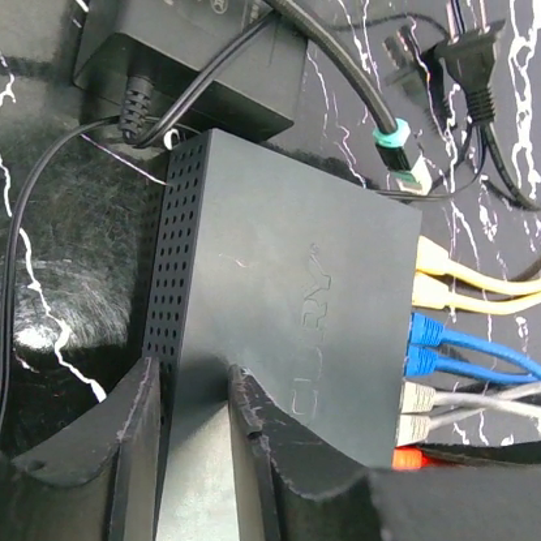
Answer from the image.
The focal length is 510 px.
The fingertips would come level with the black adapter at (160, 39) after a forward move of 4.8 cm.
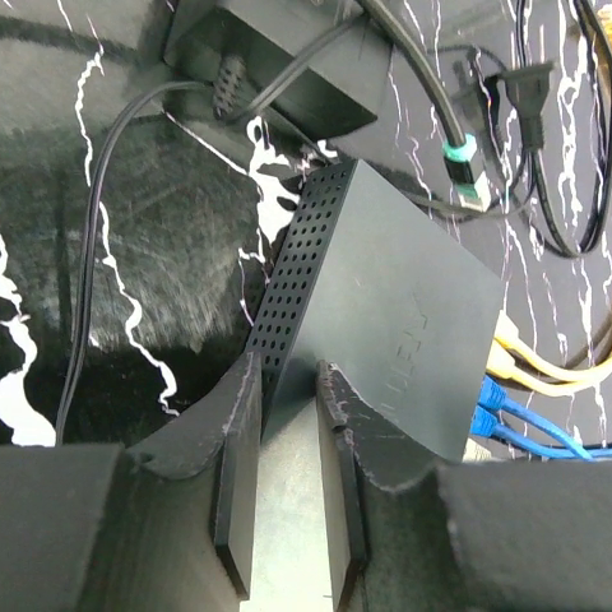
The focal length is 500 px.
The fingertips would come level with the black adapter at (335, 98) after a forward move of 5.6 cm.
